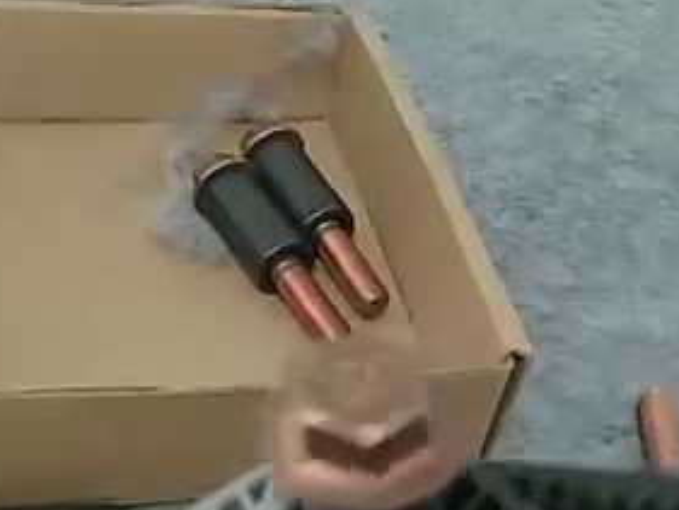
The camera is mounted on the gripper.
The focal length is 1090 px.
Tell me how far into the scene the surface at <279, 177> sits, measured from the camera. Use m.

0.313 m

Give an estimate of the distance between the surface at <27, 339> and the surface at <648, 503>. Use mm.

194 mm

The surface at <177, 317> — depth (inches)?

11.6 in

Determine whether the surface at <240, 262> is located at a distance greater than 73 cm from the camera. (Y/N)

N

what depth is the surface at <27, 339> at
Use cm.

28.3 cm

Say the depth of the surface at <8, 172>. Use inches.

13.0 in

